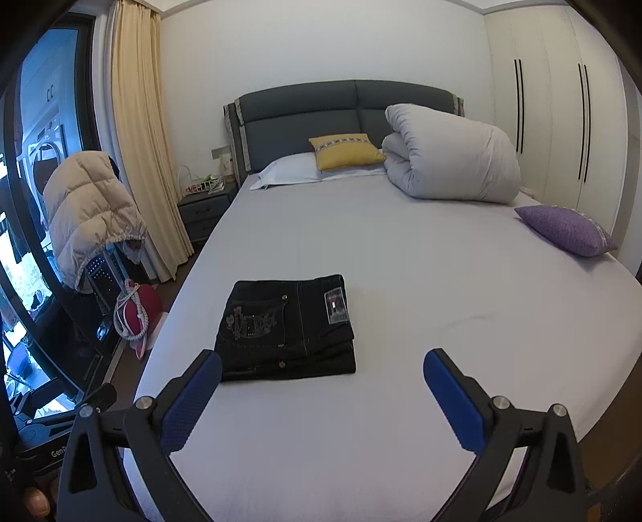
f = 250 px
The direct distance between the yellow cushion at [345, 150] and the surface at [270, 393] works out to 60 inches.
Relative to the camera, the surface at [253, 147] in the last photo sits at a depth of 73 inches.
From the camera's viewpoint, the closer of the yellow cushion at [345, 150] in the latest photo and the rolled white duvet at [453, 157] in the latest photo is the rolled white duvet.
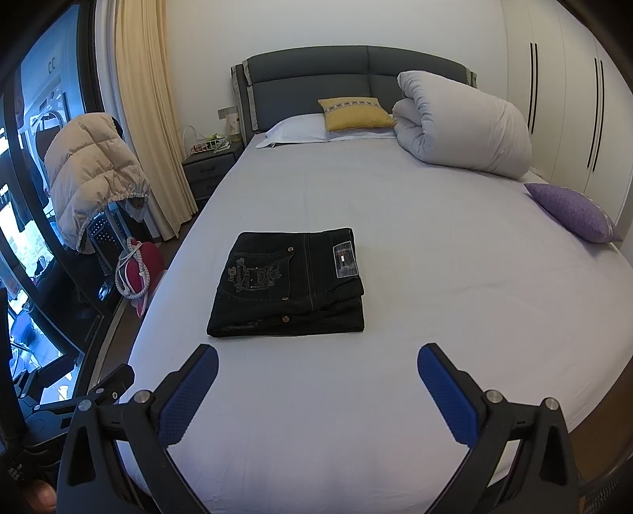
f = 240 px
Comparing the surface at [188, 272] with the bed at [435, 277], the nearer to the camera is the bed at [435, 277].
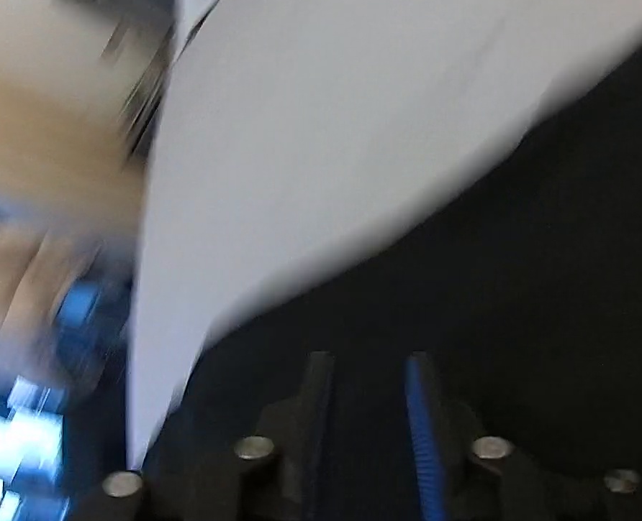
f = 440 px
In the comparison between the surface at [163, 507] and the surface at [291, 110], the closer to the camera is the surface at [163, 507].
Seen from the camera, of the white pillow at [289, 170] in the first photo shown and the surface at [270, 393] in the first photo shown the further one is the white pillow at [289, 170] in the first photo shown.
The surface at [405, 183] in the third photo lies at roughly 11 inches from the camera.
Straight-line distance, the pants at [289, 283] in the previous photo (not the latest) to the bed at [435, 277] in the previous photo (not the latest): 12 inches.
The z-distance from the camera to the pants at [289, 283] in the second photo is 18 inches.
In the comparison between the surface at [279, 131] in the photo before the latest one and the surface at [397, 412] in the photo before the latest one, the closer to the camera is the surface at [397, 412] in the photo before the latest one.
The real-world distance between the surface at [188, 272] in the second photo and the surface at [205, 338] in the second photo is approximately 8 inches.
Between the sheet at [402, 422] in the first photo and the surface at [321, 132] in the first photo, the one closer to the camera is the sheet at [402, 422] in the first photo.
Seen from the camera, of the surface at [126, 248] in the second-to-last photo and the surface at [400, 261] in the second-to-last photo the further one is the surface at [126, 248] in the second-to-last photo.
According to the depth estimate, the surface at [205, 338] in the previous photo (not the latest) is 15 inches from the camera.
